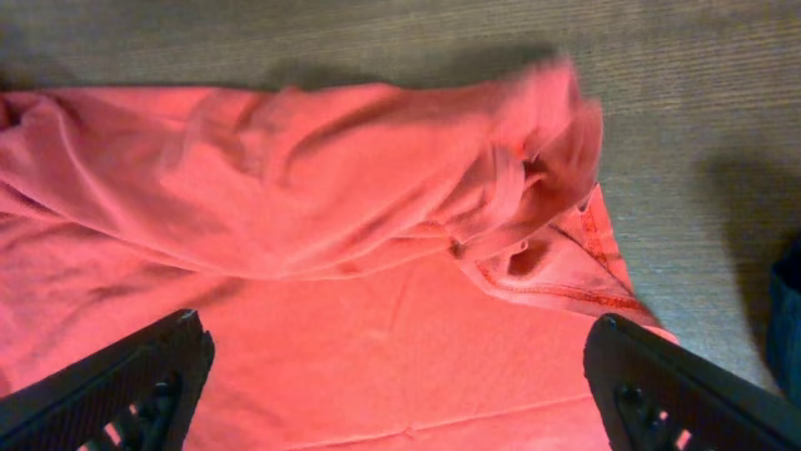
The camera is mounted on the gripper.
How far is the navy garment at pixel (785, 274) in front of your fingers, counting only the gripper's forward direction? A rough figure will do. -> ~4 inches
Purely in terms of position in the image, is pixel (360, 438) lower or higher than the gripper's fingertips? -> lower
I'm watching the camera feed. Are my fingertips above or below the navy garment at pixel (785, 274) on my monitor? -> below
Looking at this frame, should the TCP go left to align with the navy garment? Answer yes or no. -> no
